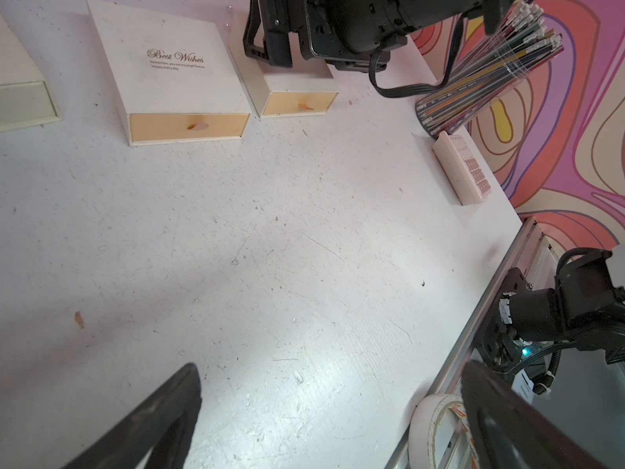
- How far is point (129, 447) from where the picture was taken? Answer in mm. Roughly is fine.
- Approximately 68 mm.
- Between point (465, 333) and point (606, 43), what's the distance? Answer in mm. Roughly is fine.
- Approximately 505 mm.
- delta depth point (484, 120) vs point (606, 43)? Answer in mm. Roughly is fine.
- Approximately 166 mm.
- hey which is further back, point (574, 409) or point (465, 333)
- Point (574, 409).
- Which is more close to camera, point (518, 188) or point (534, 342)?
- Point (534, 342).
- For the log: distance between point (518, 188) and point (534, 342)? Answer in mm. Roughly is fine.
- Approximately 351 mm.
